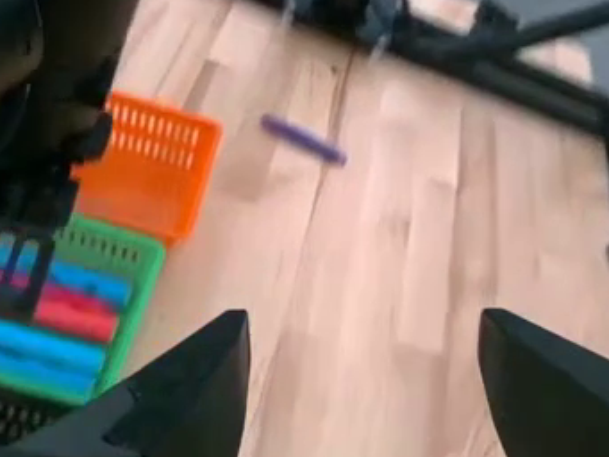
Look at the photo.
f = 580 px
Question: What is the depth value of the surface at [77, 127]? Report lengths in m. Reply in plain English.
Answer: Depth: 0.237 meters.

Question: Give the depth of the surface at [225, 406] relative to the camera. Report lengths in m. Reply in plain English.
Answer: It's roughly 0.085 meters from the lens.

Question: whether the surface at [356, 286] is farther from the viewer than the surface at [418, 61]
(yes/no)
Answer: No.

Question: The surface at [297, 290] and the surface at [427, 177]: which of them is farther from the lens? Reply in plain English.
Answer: The surface at [427, 177] sits farther back.

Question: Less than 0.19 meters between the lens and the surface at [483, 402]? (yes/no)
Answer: No.

